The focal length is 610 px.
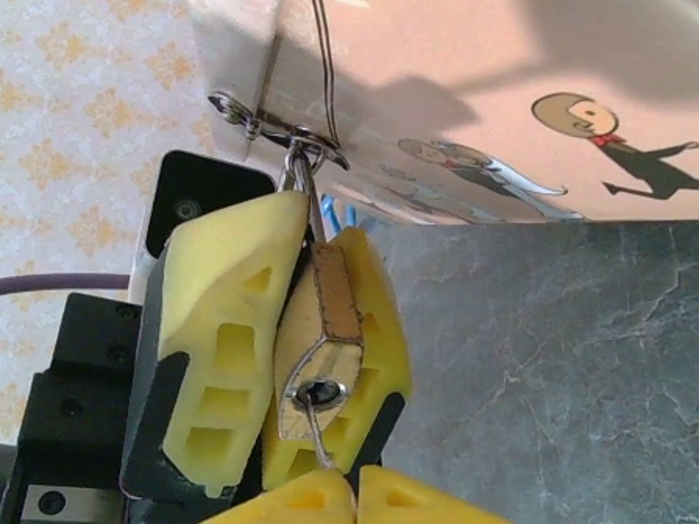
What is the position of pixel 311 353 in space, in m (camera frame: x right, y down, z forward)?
(-0.007, 0.017, 0.114)

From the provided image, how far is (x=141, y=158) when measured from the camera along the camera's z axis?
0.735 meters

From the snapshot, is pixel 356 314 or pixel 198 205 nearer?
pixel 356 314

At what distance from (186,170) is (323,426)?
0.384ft

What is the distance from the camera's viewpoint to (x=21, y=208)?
70.6cm

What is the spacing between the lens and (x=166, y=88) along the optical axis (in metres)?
0.744

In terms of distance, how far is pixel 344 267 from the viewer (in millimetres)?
118

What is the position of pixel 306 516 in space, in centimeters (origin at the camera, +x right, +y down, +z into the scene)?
(-0.5, 3.1, 7.4)

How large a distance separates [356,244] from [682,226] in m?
0.102

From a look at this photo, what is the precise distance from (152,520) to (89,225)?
0.650 meters

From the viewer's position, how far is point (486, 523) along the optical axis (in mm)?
72

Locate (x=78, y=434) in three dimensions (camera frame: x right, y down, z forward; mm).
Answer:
(-69, 44, 155)

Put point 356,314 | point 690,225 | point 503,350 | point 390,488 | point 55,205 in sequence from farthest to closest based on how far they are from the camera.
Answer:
1. point 55,205
2. point 503,350
3. point 690,225
4. point 356,314
5. point 390,488

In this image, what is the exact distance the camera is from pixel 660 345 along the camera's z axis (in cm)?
17.0

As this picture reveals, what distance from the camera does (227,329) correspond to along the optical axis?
120 mm

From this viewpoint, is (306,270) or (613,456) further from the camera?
(613,456)

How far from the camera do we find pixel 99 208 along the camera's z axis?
2.372 ft

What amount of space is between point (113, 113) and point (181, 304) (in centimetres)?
68.8

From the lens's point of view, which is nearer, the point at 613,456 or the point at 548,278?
the point at 613,456

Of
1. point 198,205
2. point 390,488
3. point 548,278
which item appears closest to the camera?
point 390,488

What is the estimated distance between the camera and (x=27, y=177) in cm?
70.8

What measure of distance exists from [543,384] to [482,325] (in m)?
0.064

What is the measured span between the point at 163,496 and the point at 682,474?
13.0cm
